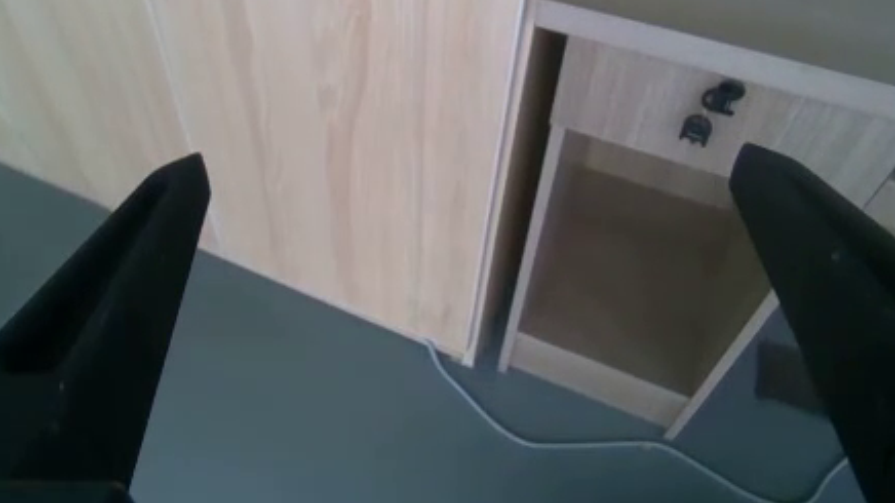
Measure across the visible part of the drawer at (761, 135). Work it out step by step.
True span: about 28.2 cm
Edges: (560, 82), (887, 169)
Span in the image = sqrt((887 - 560)^2 + (169 - 82)^2) = 338 px
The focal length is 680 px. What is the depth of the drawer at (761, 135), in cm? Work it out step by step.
Distance = focal length * true span / span in the image = 680 * 28.2 / 338 = 56.7 cm
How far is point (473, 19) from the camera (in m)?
0.618
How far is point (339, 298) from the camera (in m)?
1.065
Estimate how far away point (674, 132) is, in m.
0.623
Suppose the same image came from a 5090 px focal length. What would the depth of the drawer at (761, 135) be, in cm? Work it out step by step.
Distance = focal length * true span / span in the image = 5090 * 28.2 / 338 = 424.7 cm
